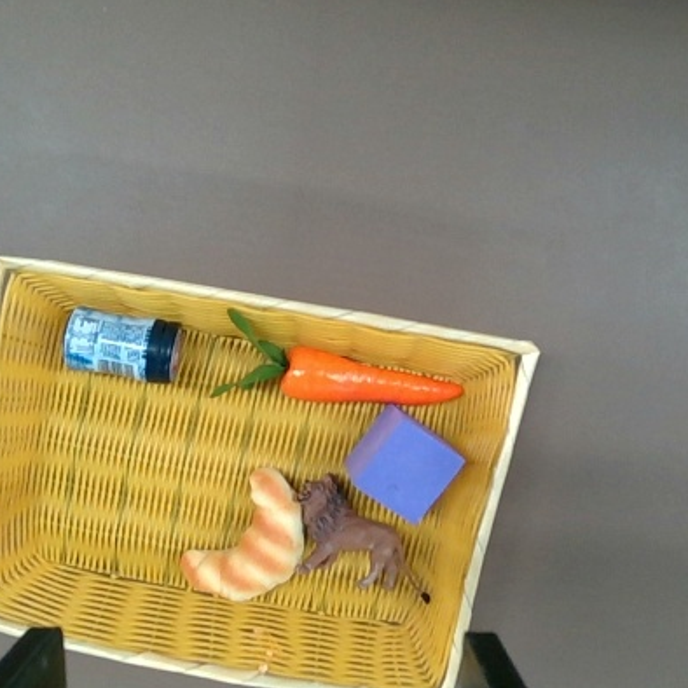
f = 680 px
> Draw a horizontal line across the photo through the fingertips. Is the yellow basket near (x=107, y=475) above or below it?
Above
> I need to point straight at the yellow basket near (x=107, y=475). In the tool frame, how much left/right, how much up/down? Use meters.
0.156 m left, 0.047 m down
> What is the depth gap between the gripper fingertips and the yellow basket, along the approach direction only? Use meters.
Roughly 0.390 m
